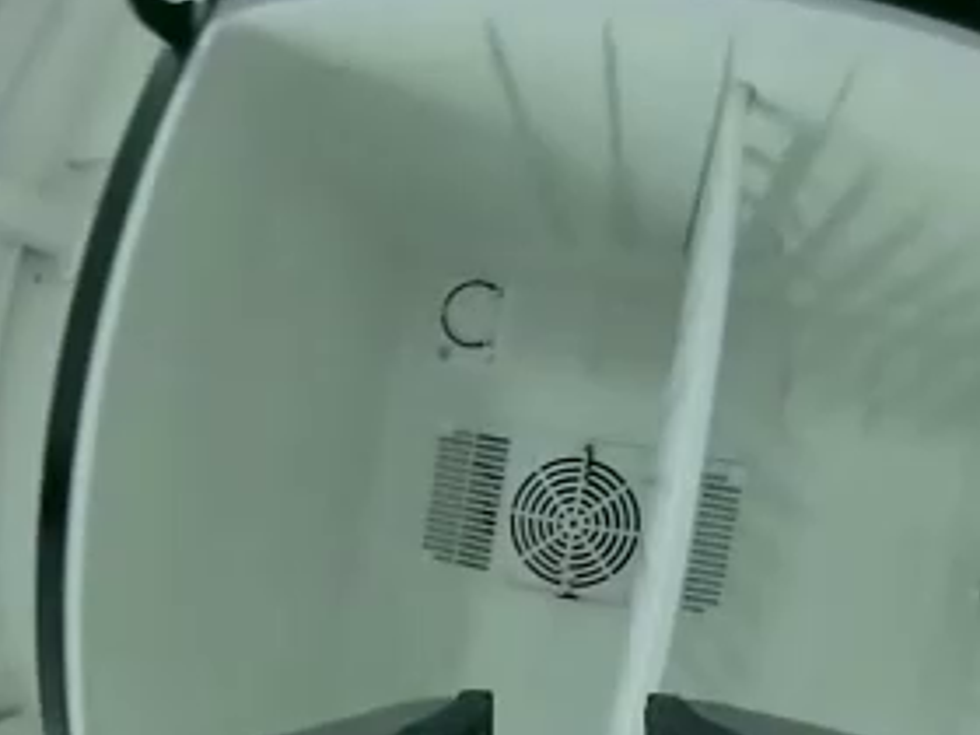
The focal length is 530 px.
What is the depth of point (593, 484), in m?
0.310
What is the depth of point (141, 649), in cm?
17.3
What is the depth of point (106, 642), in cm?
15.6
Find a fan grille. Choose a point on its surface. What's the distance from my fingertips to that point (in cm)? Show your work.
Where the fingertips would meet: at (522, 686), depth ≈ 10.7 cm
Fan grille: at (572, 523), depth ≈ 31.2 cm
Ahead = object depth - fingertip depth = 31.2 - 10.7 = 20.5 cm
Right of the fingertips ≈ 1.7 cm
Down from the fingertips ≈ -0.2 cm
Straight-line distance = √(ahead² + right² + down²) = √(20.5² + 1.7² + (-0.2)²) = 20.6 cm
